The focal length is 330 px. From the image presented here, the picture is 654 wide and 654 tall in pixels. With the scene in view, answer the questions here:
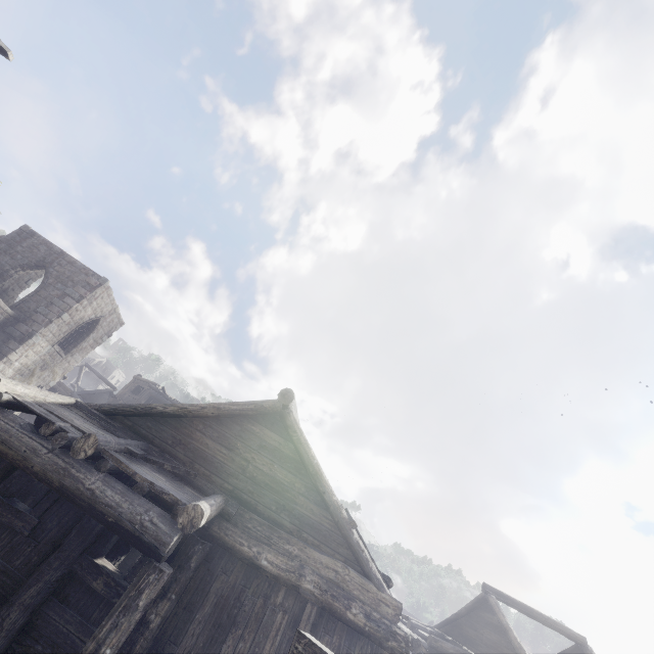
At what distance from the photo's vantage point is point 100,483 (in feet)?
17.8

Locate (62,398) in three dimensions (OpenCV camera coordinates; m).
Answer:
(-6.20, 1.67, 7.68)

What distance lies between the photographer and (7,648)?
5598 mm

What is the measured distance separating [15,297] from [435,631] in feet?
109

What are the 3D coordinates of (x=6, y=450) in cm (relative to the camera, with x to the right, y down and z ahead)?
(-532, 204, 543)

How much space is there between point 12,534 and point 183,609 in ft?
12.1

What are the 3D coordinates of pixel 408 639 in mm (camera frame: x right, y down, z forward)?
(1661, 6384, 6688)

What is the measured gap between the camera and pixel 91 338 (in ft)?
74.0

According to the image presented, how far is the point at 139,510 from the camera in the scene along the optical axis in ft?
17.5

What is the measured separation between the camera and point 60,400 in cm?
758

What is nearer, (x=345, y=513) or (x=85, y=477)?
(x=85, y=477)

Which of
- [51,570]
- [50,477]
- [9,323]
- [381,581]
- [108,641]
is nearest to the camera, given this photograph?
[108,641]

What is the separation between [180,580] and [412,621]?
16.1m

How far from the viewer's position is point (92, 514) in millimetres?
5223

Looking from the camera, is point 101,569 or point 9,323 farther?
point 9,323

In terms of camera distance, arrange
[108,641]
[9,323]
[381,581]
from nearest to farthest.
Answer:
[108,641] < [381,581] < [9,323]

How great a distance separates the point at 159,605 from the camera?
6.08m

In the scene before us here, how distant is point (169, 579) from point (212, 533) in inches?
40.6

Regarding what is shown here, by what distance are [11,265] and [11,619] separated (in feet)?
66.2

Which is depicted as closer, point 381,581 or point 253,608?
point 253,608

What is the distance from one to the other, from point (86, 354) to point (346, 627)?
80.1 ft

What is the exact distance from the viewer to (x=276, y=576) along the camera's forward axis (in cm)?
682

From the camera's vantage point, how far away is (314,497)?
25.7 feet
